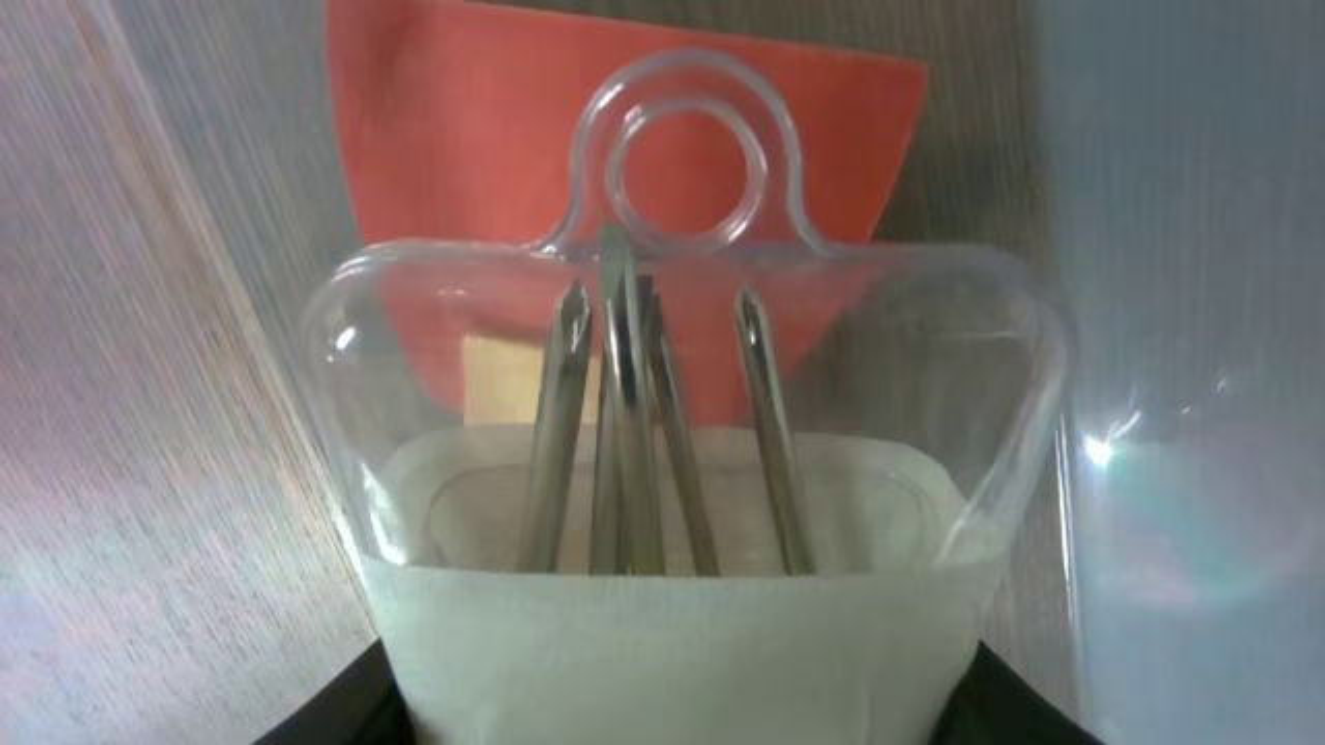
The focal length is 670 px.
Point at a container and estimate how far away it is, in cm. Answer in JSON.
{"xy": [752, 654], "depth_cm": 5.9}
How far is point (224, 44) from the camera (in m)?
0.127
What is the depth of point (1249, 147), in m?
0.120
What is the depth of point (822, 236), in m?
0.123
